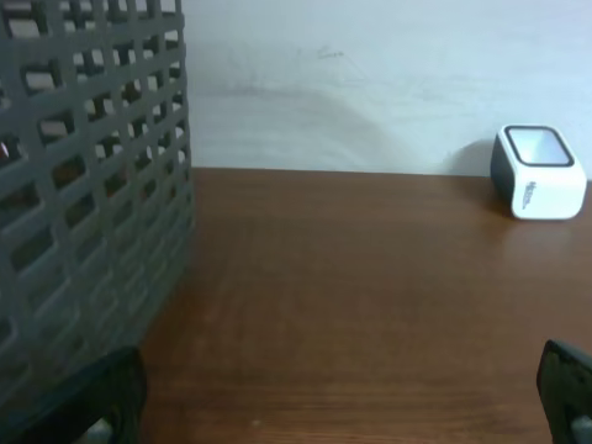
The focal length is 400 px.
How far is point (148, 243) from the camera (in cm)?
29.6
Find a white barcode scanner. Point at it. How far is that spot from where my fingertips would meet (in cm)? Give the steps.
Where the fingertips would meet: pixel (342, 364), depth ~ 9.5 cm
White barcode scanner: pixel (537, 173), depth ~ 48.4 cm
Ahead = object depth - fingertip depth = 48.4 - 9.5 = 38.9 cm
Right of the fingertips ~ 23.2 cm
Down from the fingertips ~ -9.3 cm
Straight-line distance = sqrt(ahead**2 + right**2 + down**2) = sqrt(38.9**2 + 23.2**2 + (-9.3)**2) = 46.2 cm
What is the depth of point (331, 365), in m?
0.30
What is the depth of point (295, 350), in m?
0.32
